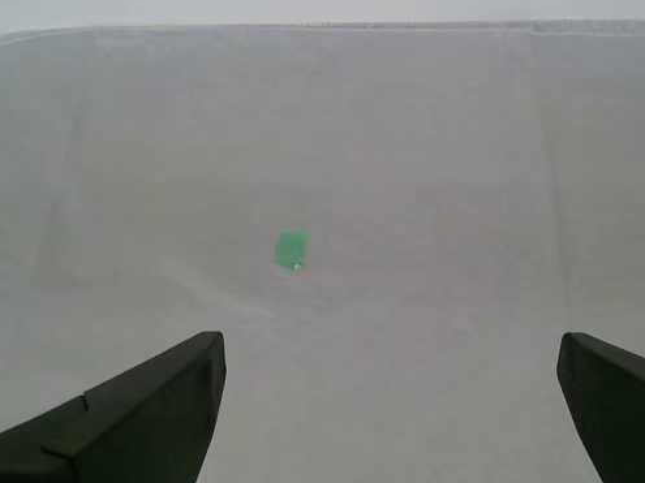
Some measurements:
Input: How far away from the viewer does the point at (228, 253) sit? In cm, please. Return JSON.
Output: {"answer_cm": 34.0}
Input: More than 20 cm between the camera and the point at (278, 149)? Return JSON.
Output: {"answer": true}
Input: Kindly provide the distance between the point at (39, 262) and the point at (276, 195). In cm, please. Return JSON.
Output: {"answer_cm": 16.5}
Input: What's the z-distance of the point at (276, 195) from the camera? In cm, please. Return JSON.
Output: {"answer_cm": 35.7}
